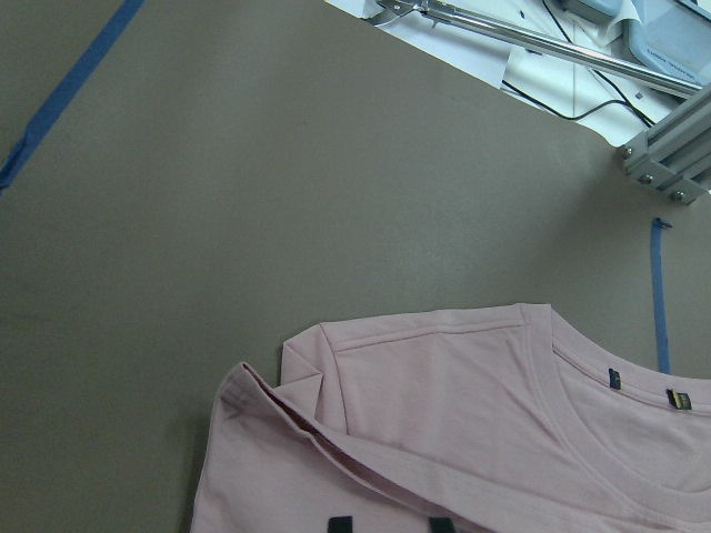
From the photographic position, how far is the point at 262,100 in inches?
12.48

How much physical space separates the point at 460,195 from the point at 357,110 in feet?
0.291

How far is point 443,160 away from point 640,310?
0.564 ft

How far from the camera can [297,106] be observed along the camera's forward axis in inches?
12.80

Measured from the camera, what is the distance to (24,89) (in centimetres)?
26.4

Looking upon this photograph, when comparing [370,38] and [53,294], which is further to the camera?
[370,38]

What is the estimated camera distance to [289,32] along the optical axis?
1.146 ft

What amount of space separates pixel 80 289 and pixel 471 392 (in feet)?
0.665

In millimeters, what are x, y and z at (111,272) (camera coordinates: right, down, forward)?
(-114, 1, 242)

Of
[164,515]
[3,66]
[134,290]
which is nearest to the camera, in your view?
[164,515]

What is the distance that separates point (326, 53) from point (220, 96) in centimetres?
8.8

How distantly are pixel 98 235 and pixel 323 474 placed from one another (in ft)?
0.508

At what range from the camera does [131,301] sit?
240mm

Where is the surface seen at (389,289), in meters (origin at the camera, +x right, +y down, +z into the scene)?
(0.019, 0.011, 0.293)

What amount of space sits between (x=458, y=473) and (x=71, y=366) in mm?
187

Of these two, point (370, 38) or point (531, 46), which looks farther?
point (531, 46)

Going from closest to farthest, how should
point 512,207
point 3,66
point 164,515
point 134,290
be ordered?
point 164,515, point 134,290, point 3,66, point 512,207

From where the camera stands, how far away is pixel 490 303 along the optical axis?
31.5 centimetres

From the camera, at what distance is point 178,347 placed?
0.784ft

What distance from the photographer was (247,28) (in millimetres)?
338

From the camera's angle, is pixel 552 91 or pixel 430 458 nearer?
pixel 430 458

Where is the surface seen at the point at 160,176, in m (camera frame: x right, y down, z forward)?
(-0.103, -0.049, 0.272)

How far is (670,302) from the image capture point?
373mm
